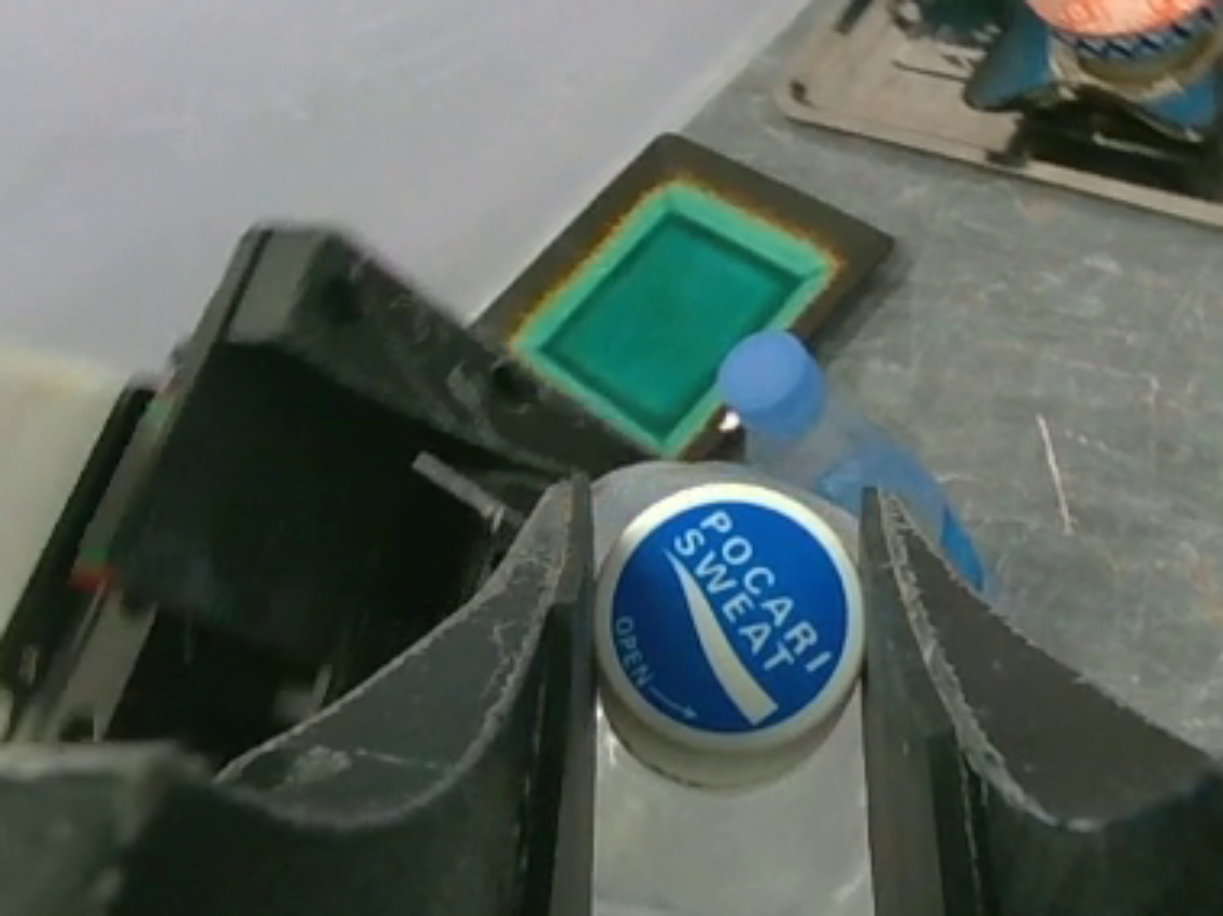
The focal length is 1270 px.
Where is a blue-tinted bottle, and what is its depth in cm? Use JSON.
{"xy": [811, 440], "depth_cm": 43.0}
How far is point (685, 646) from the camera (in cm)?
9.7
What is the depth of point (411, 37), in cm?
77.8
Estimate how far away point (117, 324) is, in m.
0.734
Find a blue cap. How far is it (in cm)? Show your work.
Position in the image: (776, 388)
Opposite edges: (737, 346), (812, 421)
Span in pixels = sqrt((812 - 737)^2 + (421 - 346)^2) = 106 px
True span ≈ 3.6 cm
Distance from the camera = focal length * true span / span in pixels = 1270 * 3.6 / 106 = 43.1 cm
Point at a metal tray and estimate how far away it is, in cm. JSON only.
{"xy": [882, 75], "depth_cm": 81.3}
